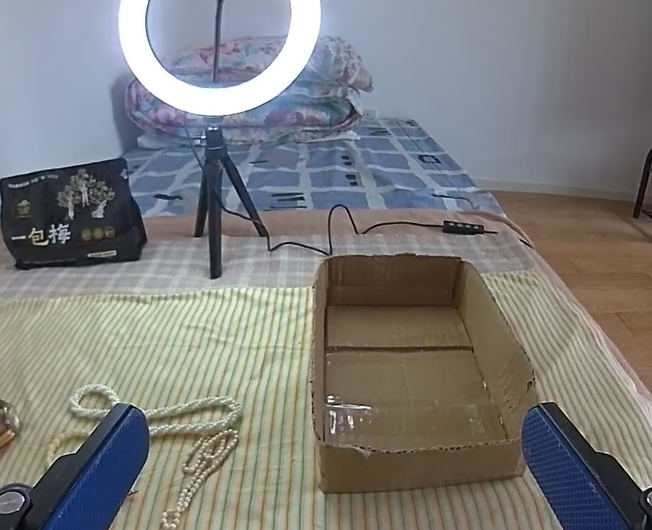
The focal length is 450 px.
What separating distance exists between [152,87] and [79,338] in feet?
1.075

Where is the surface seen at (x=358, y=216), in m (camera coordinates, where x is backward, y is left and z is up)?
(-0.754, -0.055, 0.082)

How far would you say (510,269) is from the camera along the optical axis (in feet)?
1.938

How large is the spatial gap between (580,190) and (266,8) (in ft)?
5.315

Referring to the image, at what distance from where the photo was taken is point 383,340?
0.450m

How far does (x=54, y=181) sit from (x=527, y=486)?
697 millimetres

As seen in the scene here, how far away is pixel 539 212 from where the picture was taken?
66.05 inches

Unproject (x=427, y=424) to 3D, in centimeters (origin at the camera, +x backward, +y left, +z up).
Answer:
(-34.9, -8.5, -13.4)

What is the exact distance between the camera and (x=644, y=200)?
1.785 metres

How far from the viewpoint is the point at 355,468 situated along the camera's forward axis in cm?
27.7

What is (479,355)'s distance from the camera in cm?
41.9

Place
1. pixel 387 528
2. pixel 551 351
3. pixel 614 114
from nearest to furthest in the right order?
1. pixel 387 528
2. pixel 551 351
3. pixel 614 114

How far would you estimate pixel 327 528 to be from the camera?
27.3 centimetres

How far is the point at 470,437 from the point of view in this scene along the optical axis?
0.333 metres

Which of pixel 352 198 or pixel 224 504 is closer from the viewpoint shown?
pixel 224 504

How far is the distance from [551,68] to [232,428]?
1.901 m

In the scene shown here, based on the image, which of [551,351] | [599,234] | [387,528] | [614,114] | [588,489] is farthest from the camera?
[614,114]

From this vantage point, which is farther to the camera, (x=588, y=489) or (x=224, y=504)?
(x=224, y=504)

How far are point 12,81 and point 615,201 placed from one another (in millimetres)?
2377

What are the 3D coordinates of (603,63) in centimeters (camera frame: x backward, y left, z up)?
(-156.2, -123.7, 91.4)

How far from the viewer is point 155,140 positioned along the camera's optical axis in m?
1.257

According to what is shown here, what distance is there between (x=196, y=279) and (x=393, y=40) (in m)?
1.419

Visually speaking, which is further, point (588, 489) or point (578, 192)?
point (578, 192)
